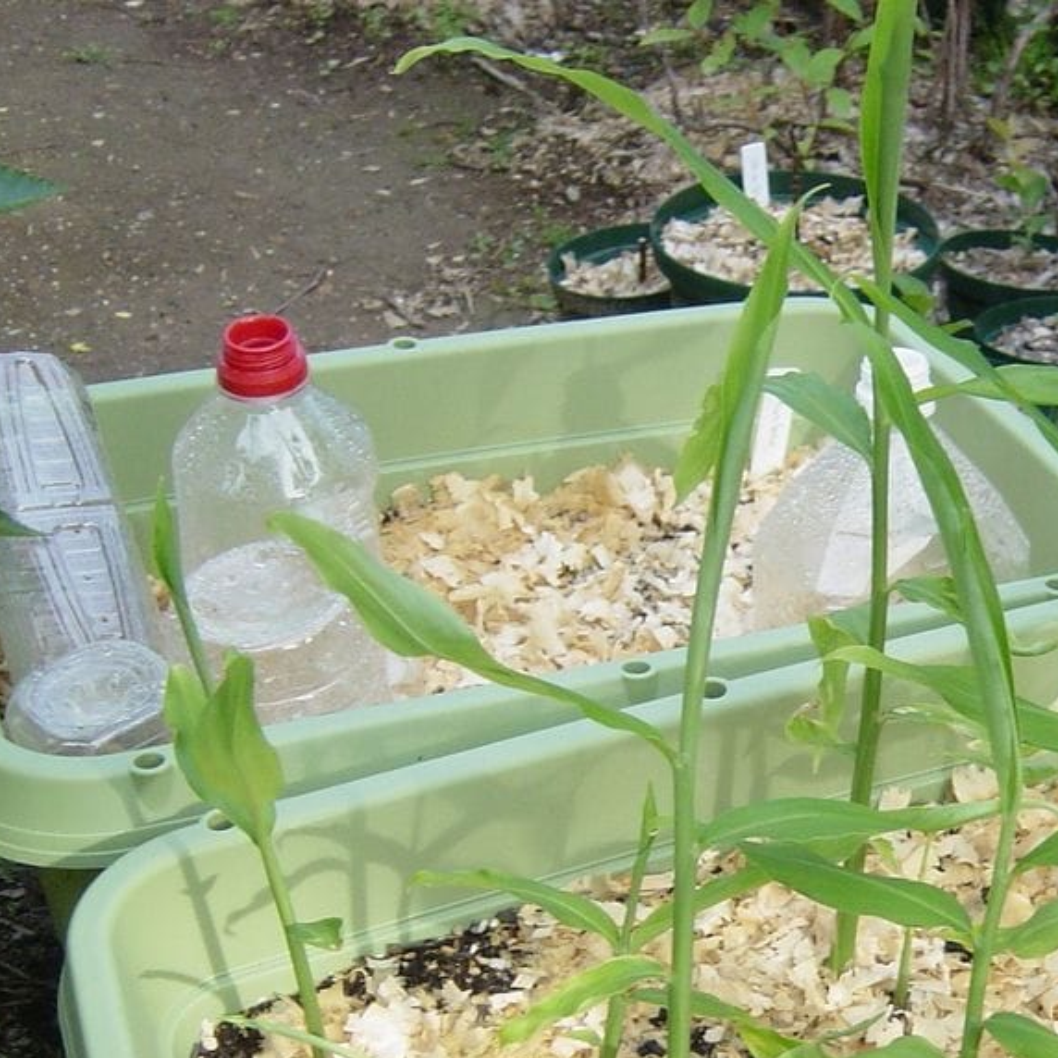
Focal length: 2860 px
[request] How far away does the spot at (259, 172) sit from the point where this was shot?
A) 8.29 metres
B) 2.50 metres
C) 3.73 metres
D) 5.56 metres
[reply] B) 2.50 metres
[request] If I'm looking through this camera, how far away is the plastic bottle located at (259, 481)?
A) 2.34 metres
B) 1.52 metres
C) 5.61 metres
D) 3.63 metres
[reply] B) 1.52 metres
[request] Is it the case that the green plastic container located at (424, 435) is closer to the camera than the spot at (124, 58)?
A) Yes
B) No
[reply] A) Yes
